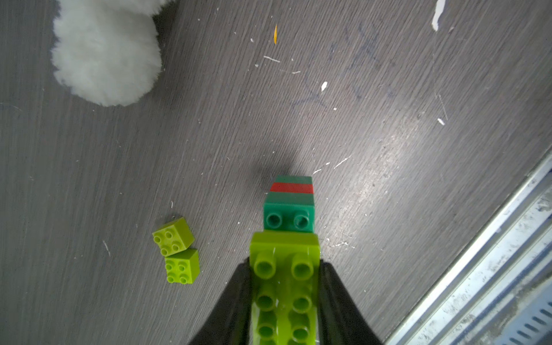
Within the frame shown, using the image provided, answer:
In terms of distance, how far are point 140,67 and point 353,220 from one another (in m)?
0.244

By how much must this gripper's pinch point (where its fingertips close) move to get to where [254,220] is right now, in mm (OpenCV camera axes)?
(-32, 9, 131)

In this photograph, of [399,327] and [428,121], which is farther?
[399,327]

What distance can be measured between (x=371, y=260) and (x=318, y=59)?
212mm

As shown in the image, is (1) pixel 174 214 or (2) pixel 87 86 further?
(1) pixel 174 214

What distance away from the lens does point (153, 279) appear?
26.1cm

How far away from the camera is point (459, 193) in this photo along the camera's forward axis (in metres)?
0.197

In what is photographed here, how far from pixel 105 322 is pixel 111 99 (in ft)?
1.063

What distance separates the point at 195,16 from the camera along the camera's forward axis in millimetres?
187

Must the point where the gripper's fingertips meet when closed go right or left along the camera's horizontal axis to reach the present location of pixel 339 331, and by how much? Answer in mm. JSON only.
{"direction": "right", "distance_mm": 16}

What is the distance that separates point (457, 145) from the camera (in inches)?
7.36

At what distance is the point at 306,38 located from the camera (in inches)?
7.11

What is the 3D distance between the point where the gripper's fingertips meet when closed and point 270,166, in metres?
0.126

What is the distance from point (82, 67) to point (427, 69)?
281mm

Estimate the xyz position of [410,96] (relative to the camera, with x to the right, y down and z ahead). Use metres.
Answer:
(0.122, -0.062, 0.182)

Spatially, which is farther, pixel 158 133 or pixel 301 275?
pixel 158 133

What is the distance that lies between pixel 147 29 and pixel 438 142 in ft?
0.924

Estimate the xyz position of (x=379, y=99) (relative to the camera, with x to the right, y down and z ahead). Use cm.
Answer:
(9.4, -6.0, 18.5)

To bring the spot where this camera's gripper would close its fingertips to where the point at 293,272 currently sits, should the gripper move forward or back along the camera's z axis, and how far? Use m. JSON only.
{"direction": "back", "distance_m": 0.019}

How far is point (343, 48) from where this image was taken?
179 mm

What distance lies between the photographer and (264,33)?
0.183m

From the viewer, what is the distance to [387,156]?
0.196 metres

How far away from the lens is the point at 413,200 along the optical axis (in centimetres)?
20.3

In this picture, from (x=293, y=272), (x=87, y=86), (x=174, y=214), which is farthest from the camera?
(x=174, y=214)

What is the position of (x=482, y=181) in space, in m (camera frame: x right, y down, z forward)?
(0.201, 0.015, 0.192)

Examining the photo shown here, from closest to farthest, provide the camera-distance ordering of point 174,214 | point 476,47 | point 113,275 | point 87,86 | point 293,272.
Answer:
point 293,272, point 87,86, point 476,47, point 174,214, point 113,275

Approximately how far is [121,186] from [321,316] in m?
0.268
